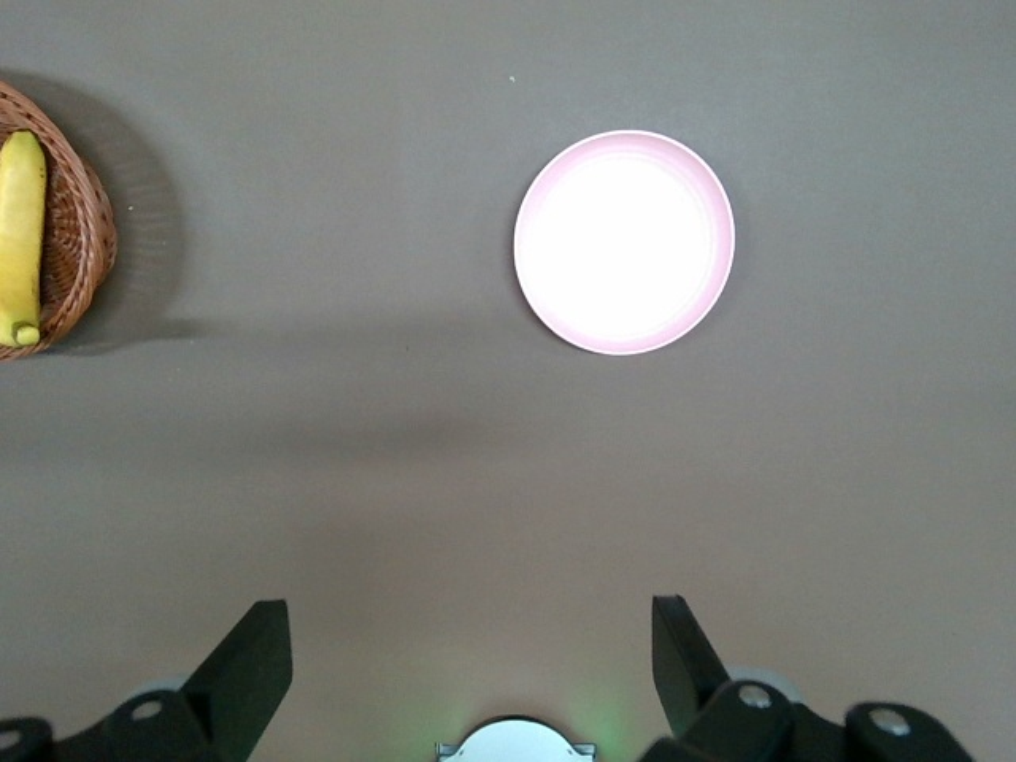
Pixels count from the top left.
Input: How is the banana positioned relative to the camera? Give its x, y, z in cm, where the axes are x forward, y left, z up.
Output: (51.9, 42.0, 9.4)
